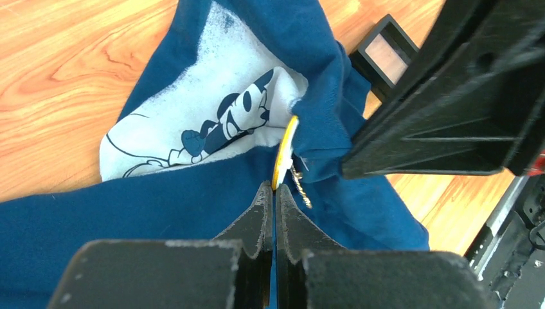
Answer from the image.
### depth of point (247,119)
About 19.2 centimeters.

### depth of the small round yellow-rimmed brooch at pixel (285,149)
About 14.2 centimeters.

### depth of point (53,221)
About 17.0 centimeters.

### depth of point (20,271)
About 16.2 centimeters.

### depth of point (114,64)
About 21.3 centimeters.

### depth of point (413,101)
About 12.5 centimeters.

